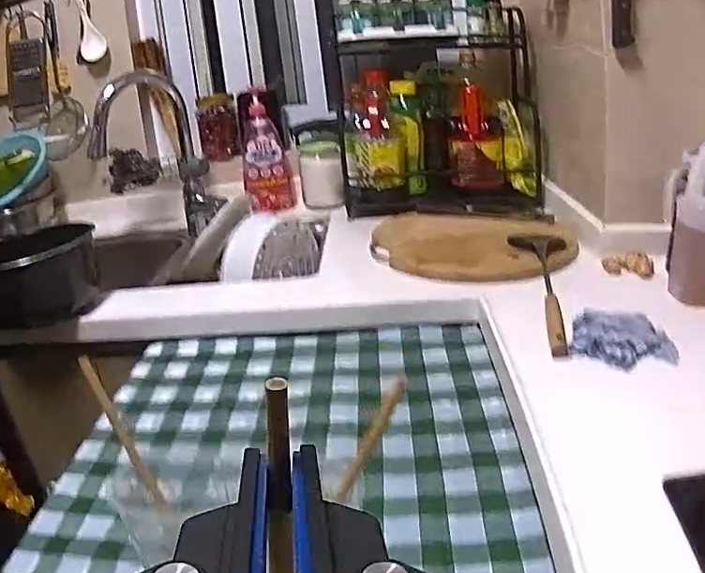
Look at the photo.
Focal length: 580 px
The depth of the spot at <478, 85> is 107.8 centimeters.
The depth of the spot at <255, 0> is 125.6 centimeters.
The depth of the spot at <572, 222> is 97.2 centimeters.
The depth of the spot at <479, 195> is 113.6 centimeters.
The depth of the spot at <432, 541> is 44.9 centimeters.
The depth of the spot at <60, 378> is 85.6 centimeters.
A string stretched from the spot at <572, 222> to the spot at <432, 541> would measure 69.6 centimeters.
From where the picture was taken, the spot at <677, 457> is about 43.7 centimeters away.
